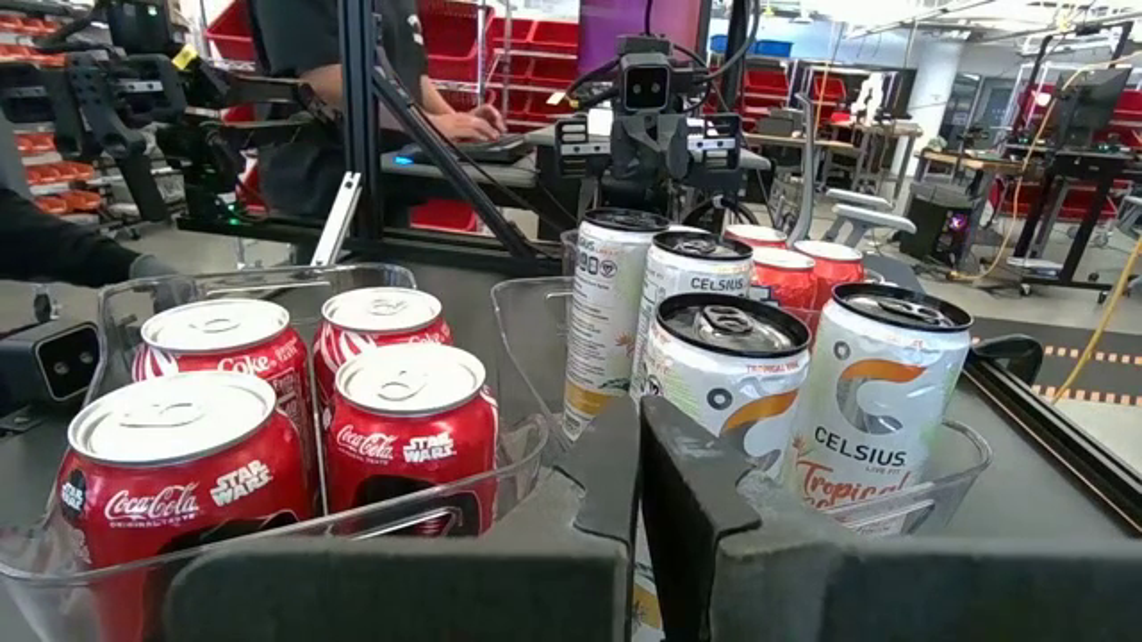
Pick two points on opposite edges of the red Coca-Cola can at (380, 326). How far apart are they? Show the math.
Real size ≈ 6.6 cm
Endpoints: (314, 372), (429, 294)
Size in the image = √((429 − 314)² + (372 − 294)²) = 139 px
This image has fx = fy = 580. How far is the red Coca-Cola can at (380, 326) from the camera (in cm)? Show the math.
Depth = focal length × real size / size in the image = 580 × 6.6 / 139 = 27.5 cm
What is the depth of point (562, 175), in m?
0.58
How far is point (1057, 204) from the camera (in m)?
3.67
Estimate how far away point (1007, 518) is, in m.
0.41
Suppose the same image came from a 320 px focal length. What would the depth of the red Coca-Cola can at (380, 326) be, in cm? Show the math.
Depth = focal length × real size / size in the image = 320 × 6.6 / 139 = 15.2 cm
